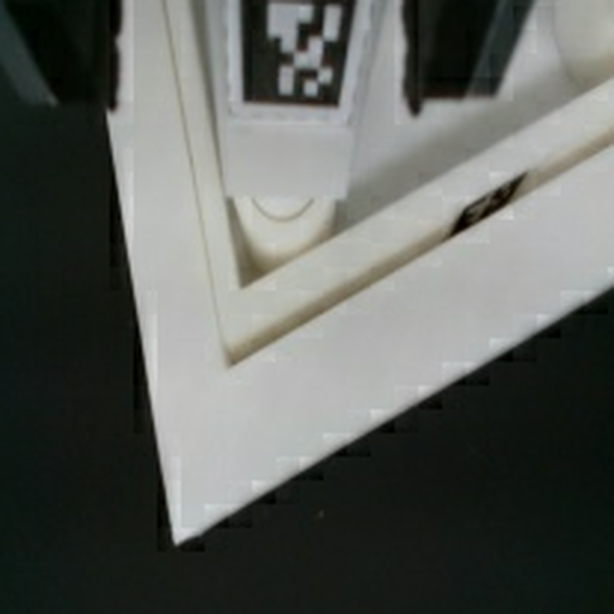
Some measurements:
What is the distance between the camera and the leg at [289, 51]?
9.1 centimeters

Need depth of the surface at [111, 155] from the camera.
16.3 centimeters

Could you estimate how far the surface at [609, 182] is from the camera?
13.3 centimeters

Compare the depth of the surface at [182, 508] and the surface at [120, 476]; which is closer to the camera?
the surface at [182, 508]

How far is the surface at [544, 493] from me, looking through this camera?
15.0 centimeters

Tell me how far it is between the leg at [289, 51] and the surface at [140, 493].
9.9 centimeters

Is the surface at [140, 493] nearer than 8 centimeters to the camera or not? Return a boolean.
false

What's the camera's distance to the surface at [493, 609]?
14.6 centimeters

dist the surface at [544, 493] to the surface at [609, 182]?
5.6 centimeters

